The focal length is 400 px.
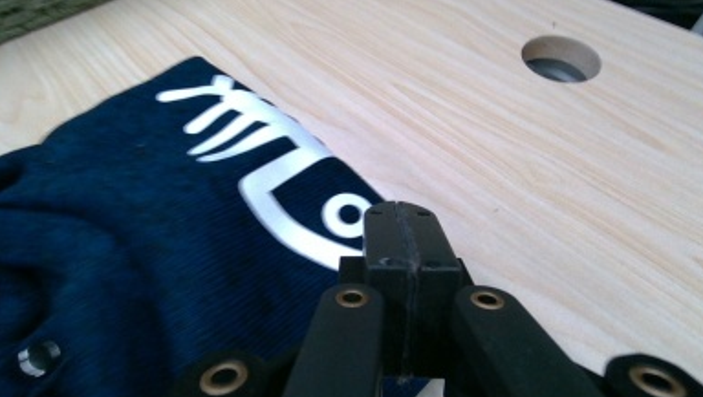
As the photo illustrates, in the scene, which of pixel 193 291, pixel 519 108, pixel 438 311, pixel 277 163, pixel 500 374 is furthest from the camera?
pixel 519 108

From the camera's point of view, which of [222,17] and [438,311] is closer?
[438,311]

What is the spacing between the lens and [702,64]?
24.7 centimetres

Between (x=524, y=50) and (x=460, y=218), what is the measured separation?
0.144 m

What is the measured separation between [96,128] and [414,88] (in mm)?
181

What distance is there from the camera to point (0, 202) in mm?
181

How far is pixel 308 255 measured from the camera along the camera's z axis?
0.162 metres

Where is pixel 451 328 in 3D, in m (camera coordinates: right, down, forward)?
(0.018, 0.024, 0.072)

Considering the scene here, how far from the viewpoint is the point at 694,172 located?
20.3cm

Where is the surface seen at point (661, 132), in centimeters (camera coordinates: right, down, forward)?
(17.4, -3.7, 21.9)

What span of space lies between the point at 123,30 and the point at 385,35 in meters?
0.192

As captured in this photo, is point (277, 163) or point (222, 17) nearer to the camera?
point (277, 163)

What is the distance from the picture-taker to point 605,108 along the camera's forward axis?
23.1 cm

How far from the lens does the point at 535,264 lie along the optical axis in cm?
17.9

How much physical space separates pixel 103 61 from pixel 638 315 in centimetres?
34.2

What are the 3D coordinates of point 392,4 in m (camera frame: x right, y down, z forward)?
(0.031, -0.144, 0.295)

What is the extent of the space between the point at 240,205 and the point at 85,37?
0.224 metres

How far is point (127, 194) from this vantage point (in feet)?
0.580

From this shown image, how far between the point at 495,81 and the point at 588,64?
0.071m

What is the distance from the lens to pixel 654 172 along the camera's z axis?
20.4 centimetres

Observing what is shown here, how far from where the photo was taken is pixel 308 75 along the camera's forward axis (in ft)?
0.835

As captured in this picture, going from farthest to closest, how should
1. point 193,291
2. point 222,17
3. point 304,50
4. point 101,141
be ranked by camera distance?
1. point 222,17
2. point 304,50
3. point 101,141
4. point 193,291
